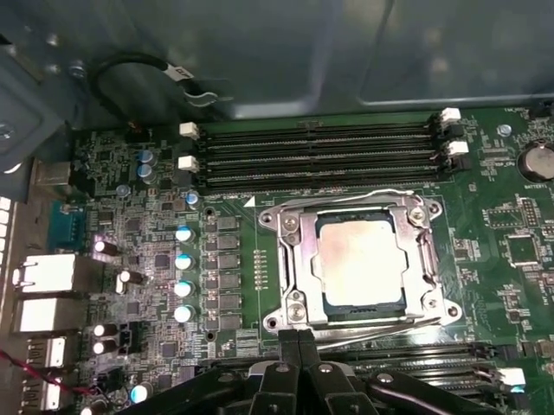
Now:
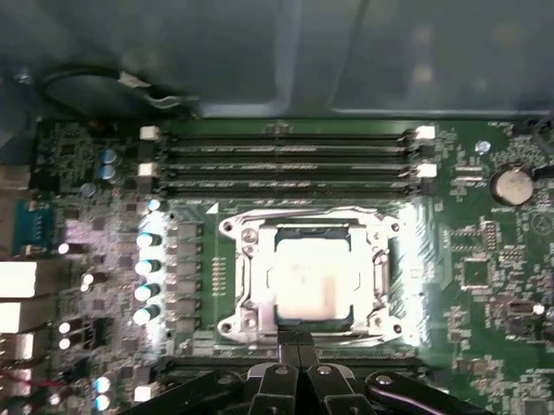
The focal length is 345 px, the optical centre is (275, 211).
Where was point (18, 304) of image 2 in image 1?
[54, 300]
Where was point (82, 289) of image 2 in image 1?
[117, 289]
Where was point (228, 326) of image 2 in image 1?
[274, 321]
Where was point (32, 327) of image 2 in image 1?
[66, 328]
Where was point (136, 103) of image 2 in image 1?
[173, 103]
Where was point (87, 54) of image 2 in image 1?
[142, 41]
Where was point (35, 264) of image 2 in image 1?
[73, 256]
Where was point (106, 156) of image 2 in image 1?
[143, 155]
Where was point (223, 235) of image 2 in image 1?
[262, 227]
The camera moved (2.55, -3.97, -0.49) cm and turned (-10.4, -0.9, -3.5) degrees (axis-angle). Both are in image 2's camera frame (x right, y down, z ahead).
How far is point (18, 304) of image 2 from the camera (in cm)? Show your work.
Same point in image 1: (54, 300)
Lens distortion: small
Corrected for the turn = (54, 300) rotated by (10.4, 0.9, 3.5) degrees = (64, 222)
Disparity in y = 222 - 304 = -82 px
Pixels from centre = 222 - 211 = 11 px
Depth = (focal length · move down - pixels from centre · move ahead) / disparity = (345 · (-3.97) - 11 · (-0.49)) / (-82) = (-1369.65 - (-5.39)) / (-82) = -1364.26 / (-82) = 16.6 cm
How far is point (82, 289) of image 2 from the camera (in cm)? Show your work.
Same point in image 1: (117, 289)
Lens distortion: small
Corrected for the turn = (117, 289) rotated by (10.4, 0.9, 3.5) degrees = (124, 216)
Disparity in y = 216 - 289 = -73 px
Pixels from centre = 216 - 211 = 5 px
Depth = (focal length · move down - pixels from centre · move ahead) / disparity = (345 · (-3.97) - 5 · (-0.49)) / (-73) = (-1369.65 - (-2.45)) / (-73) = -1367.2 / (-73) = 18.7 cm
